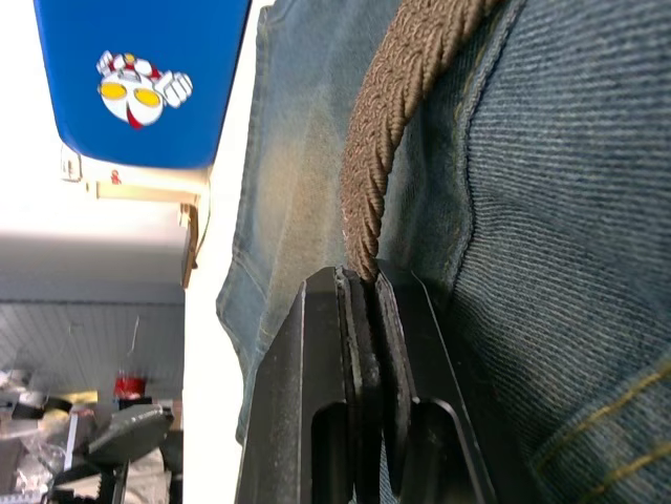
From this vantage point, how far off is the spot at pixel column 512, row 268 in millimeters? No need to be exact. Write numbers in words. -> Seventy-four millimetres
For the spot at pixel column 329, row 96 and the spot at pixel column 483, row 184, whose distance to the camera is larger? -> The spot at pixel column 329, row 96
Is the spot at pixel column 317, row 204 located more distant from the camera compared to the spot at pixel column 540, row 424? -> Yes
